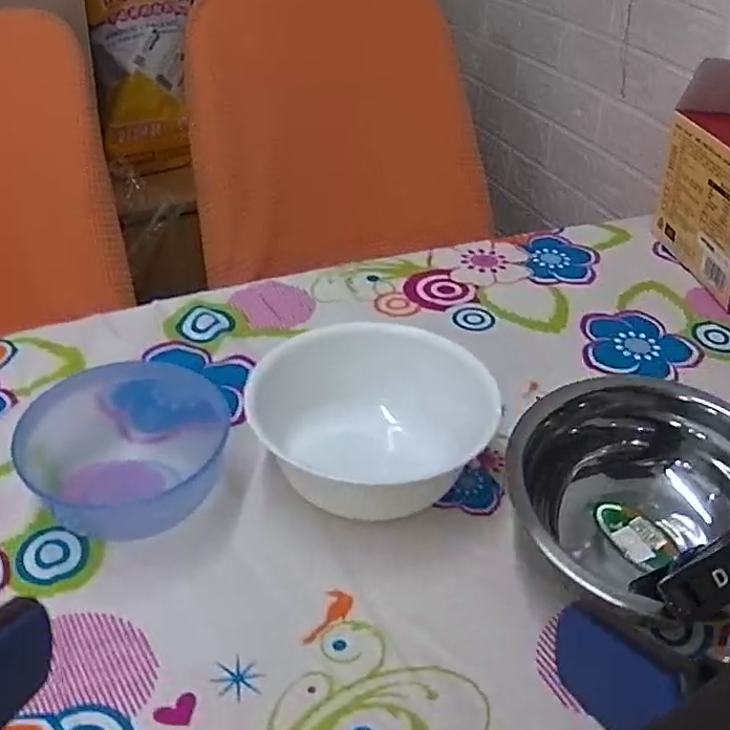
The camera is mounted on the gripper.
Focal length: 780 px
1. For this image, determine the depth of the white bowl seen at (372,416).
40.5 cm.
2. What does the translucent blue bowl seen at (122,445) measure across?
10.0 cm.
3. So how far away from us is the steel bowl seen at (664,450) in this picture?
35.9 cm.
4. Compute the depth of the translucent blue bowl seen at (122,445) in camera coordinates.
40.2 cm.
